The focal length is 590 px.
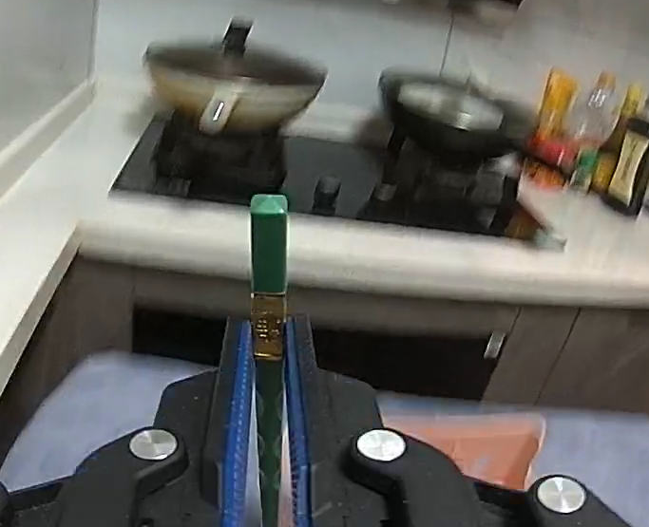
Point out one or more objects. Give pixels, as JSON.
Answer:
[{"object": "green chopstick", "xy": [269, 248]}]

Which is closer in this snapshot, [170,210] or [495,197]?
[170,210]

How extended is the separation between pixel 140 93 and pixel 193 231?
606 millimetres

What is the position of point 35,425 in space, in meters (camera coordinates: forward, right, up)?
(0.499, -0.270, -0.165)

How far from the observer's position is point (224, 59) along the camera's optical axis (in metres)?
0.923

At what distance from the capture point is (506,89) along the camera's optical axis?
131.7 centimetres

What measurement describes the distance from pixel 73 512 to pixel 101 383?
1.819ft

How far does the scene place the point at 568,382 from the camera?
1.006 metres

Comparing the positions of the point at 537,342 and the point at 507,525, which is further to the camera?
the point at 537,342

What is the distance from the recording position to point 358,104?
1.298 meters

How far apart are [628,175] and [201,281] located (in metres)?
0.926

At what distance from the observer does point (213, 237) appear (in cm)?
77.6

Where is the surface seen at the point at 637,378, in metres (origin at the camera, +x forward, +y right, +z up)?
(1.037, 0.624, -0.247)

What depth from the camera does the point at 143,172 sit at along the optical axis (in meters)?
0.903

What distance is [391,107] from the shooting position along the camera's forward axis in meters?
1.038

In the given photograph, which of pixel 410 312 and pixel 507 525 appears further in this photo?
pixel 410 312

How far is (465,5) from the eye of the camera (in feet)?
3.783

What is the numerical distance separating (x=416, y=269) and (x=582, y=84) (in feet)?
2.810
